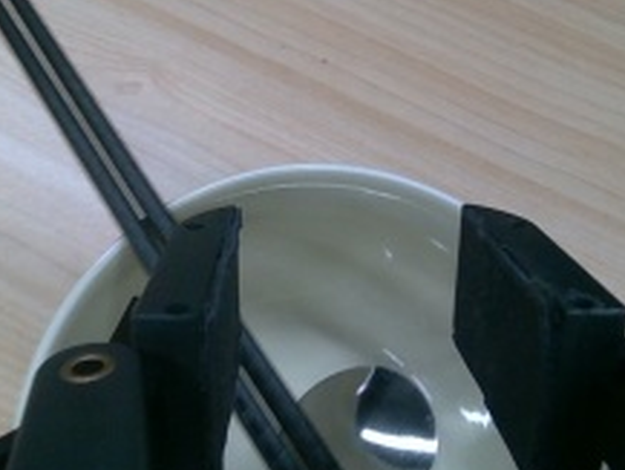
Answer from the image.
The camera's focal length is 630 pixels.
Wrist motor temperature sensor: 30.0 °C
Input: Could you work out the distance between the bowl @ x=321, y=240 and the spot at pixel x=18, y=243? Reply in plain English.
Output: The bowl @ x=321, y=240 and the spot at pixel x=18, y=243 sit about 10.3 centimeters from each other.
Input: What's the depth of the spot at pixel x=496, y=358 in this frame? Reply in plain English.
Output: Seen from the camera, the spot at pixel x=496, y=358 lies at a depth of 8.7 centimeters.
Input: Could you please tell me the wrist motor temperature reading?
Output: 30.0 °C
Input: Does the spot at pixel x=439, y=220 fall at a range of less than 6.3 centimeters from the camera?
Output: no
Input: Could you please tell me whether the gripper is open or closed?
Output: The gripper is open, with a clear gap between its two jaws.
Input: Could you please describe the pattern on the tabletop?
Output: The tabletop has a light wood-grain pattern with fine streaks.
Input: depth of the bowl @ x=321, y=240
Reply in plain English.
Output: From where the picture was taken, the bowl @ x=321, y=240 is about 15.9 centimeters away.
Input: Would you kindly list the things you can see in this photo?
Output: I can see a pale bowl, a pair of dark chopstick-like sticks, a shiny metallic rounded object in the bowl, a wood-grain surface and the black gripper jaws.
